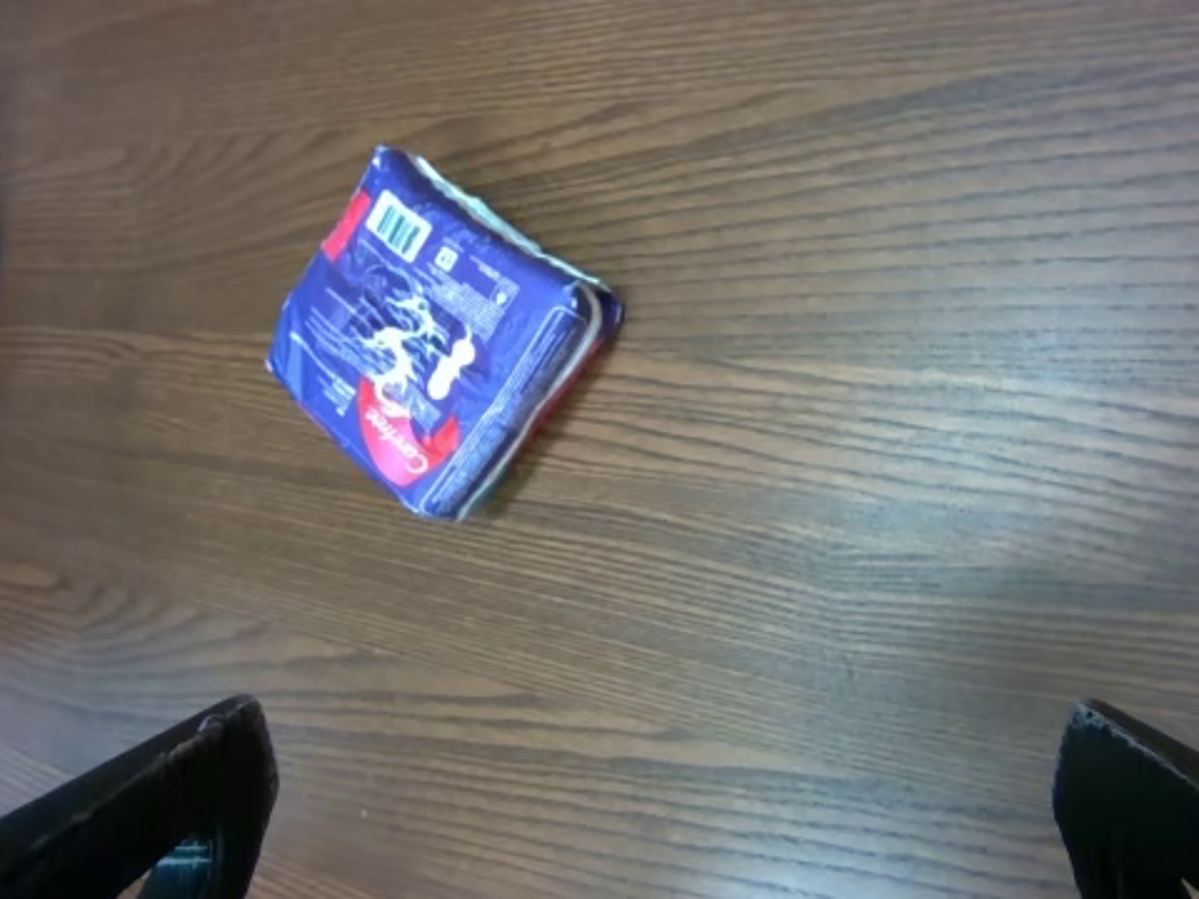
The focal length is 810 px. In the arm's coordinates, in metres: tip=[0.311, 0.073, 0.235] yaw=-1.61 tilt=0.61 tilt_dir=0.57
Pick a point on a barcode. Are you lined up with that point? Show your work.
Barcode: at (403, 228)
Where the gripper would land if lowered straight down: (890, 572)
Error right in the picture ≈ -0.199 m
Error up in the picture ≈ 0.144 m
Picture right, in the arm's axes = (cos(yaw), sin(yaw)) = (cos(-1.61), sin(-1.61)) = (-0.039, -0.999)
Picture up, in the arm's axes = (-sin(yaw), cos(yaw)) = (0.999, -0.039)
Move = error right × picture right + error up × picture up = -0.199 × (-0.039, -0.999) + 0.144 × (0.999, -0.039) = (0.152, 0.193) m
Target = tip + move = (0.311, 0.073) + (0.152, 0.193) = (0.463, 0.266) m
Distance to move = √(0.152² + 0.193²) = 0.246 m
Lined up (within 0.02 m)? 0.246 ≥ 0.02, so no
